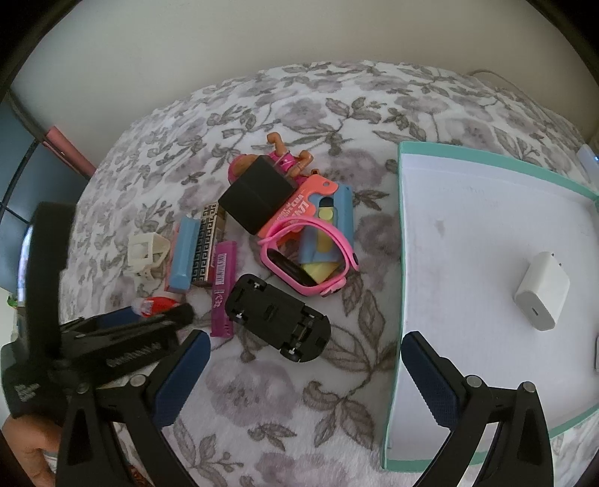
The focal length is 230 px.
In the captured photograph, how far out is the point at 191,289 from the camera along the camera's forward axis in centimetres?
19.2

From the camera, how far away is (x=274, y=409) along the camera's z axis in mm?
139

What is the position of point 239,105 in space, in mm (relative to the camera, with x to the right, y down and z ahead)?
(-102, -255, 297)

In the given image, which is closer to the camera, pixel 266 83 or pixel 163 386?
pixel 163 386

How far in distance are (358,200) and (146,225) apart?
258 mm

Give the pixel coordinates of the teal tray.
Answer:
[400, 262]

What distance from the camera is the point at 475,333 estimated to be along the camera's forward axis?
4.71 inches

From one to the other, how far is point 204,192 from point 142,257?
9.9 cm

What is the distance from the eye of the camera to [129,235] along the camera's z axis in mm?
253

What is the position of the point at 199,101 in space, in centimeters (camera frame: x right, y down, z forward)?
(-22.1, -34.4, 36.3)

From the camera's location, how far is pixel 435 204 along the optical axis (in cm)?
15.8

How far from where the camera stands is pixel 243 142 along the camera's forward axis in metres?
0.247

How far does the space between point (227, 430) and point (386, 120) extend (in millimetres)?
332

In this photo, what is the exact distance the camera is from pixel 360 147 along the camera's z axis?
7.77 inches

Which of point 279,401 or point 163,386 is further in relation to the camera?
point 279,401

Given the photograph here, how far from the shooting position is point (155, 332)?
10.9 centimetres

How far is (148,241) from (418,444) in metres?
0.289

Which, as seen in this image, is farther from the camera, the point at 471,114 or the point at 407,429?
the point at 471,114
